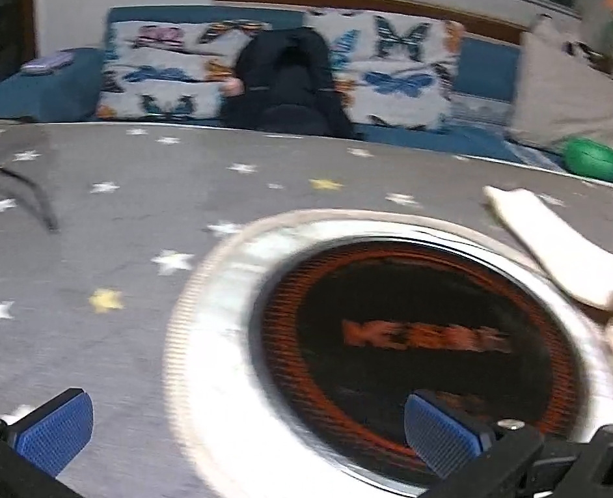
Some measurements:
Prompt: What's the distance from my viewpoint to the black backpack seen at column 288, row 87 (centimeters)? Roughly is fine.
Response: 141 cm

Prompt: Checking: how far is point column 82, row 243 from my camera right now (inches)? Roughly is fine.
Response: 13 in

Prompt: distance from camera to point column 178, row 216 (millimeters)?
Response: 387 mm

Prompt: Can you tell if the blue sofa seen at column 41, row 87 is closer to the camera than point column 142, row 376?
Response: no

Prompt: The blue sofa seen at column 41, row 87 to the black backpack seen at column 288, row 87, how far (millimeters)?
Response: 733 mm

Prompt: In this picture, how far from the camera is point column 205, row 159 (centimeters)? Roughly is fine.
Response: 49 cm

